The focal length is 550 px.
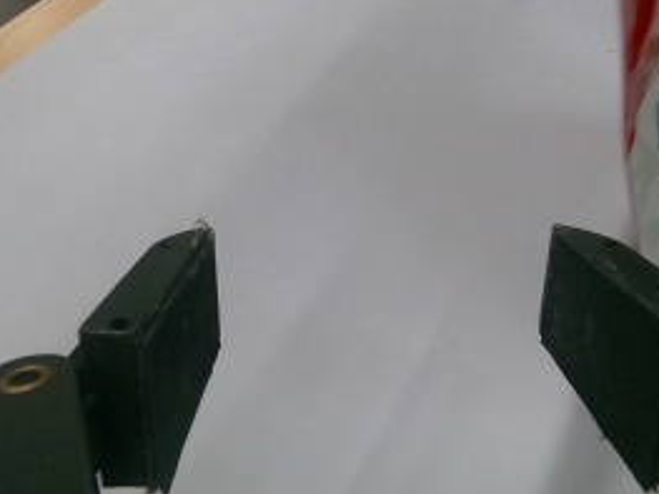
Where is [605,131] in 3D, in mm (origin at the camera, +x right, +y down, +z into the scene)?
(135, -57, 265)

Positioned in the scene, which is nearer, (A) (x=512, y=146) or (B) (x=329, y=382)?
(B) (x=329, y=382)

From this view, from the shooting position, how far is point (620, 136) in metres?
0.262

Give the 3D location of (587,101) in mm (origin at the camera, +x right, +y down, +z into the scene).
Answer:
(133, -75, 278)

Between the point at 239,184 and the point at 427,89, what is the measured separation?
0.116 metres

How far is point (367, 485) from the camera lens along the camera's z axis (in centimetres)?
18.8

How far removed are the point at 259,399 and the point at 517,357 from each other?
0.100 m

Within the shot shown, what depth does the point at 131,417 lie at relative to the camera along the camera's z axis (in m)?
0.072

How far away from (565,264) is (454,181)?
0.167 m

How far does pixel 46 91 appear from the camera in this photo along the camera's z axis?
33.3 cm

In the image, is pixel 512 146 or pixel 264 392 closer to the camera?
pixel 264 392

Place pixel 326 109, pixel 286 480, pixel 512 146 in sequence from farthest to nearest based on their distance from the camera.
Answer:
pixel 326 109
pixel 512 146
pixel 286 480

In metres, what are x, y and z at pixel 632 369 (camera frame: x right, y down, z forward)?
(0.044, 0.018, 0.079)

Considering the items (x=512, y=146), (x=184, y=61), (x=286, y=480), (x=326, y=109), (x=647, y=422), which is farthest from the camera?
(x=184, y=61)

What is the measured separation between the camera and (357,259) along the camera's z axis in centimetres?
24.0

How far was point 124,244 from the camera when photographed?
259 mm

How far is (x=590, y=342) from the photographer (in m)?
0.090

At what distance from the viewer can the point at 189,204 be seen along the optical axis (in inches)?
10.60

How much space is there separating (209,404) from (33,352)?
8.6 centimetres

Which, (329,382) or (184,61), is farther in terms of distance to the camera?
(184,61)

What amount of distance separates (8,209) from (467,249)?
232mm

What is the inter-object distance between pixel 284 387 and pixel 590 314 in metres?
0.142

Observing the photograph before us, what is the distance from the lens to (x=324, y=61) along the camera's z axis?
0.321 meters
